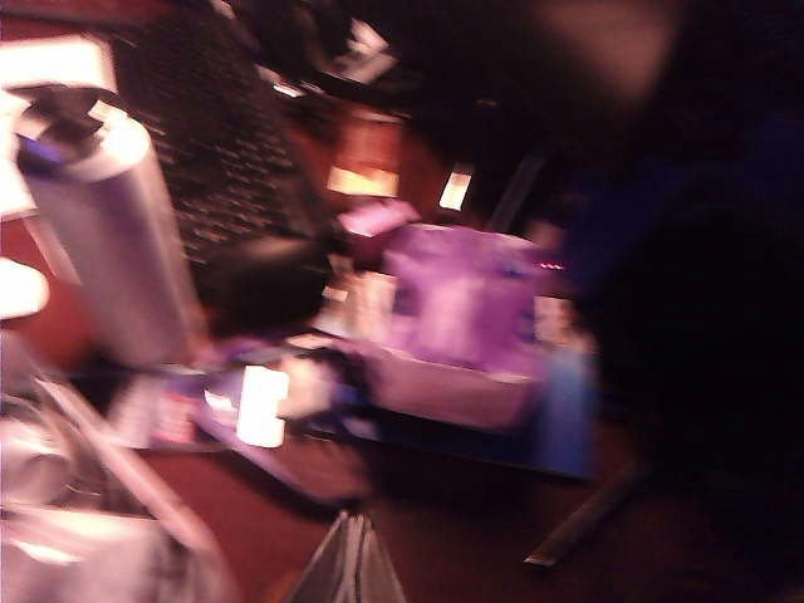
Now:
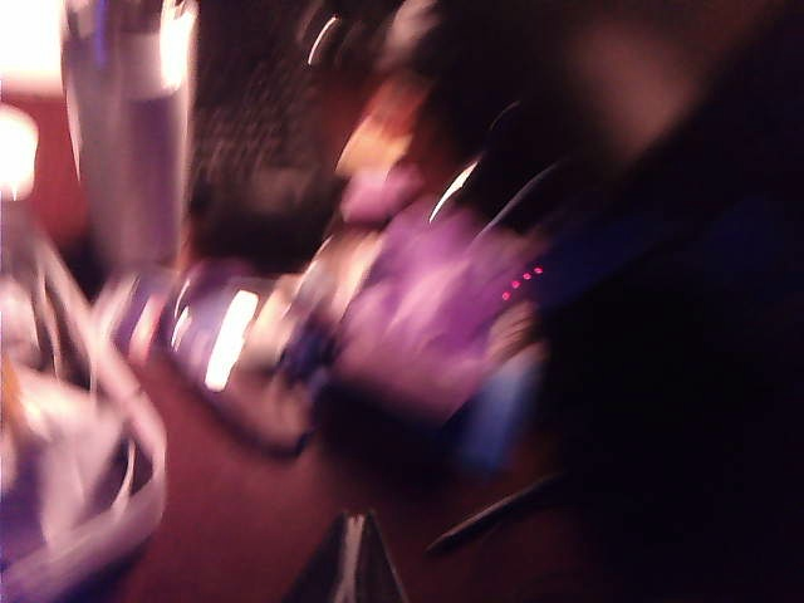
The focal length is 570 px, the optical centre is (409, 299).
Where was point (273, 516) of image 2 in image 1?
hidden
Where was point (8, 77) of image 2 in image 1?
out of view
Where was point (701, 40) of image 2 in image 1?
out of view
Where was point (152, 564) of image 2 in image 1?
out of view
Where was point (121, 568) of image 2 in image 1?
out of view
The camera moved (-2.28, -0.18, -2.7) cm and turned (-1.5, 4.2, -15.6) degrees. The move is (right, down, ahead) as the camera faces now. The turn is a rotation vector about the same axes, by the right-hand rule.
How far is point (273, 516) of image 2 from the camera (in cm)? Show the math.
Same point in image 1: hidden, so can't triangulate
Depth ≈ 36.9 cm
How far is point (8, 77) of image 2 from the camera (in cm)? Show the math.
Same point in image 1: out of view, so can't triangulate
Depth ≈ 49.0 cm
